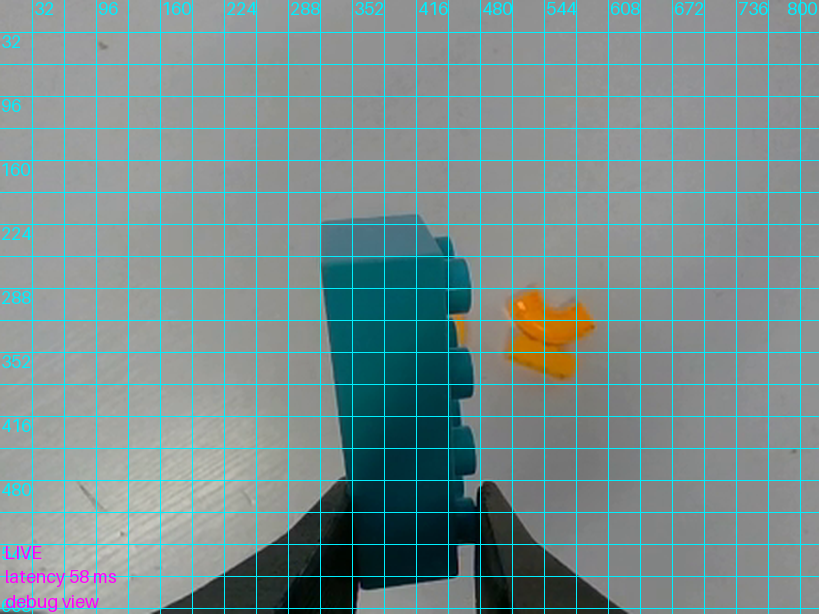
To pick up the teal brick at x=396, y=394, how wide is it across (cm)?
2.4 cm
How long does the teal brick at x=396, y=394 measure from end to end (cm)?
6.8 cm
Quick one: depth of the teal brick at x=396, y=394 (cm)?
12.1 cm
